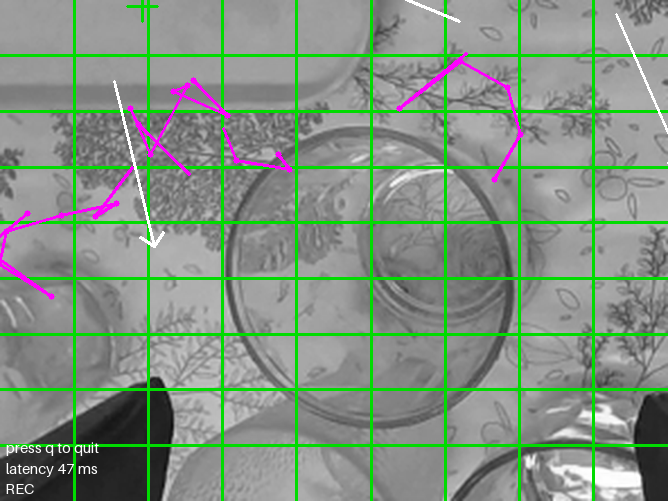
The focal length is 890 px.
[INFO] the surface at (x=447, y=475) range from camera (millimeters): 318
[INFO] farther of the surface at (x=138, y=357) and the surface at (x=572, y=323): surface at (x=138, y=357)
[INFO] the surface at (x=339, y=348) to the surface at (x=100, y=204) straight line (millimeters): 142
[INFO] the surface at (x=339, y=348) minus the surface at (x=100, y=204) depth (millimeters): -90
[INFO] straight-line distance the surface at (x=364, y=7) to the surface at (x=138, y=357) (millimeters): 173
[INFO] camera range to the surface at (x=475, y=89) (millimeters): 313
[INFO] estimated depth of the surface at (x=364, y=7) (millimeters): 319
